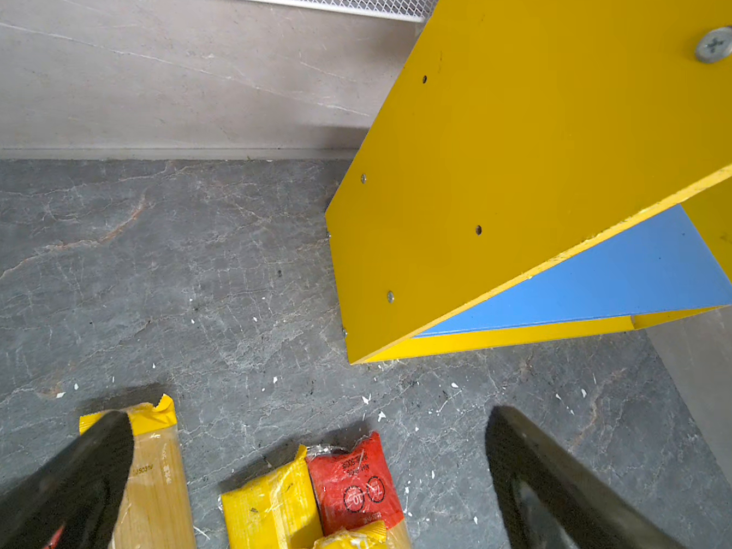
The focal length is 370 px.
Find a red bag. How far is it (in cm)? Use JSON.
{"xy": [353, 488], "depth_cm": 36.6}
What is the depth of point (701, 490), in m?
0.497
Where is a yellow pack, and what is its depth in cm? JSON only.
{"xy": [270, 510], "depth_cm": 34.4}
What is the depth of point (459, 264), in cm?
25.7
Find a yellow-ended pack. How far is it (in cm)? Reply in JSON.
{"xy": [154, 537], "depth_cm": 31.2}
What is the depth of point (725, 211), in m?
0.490
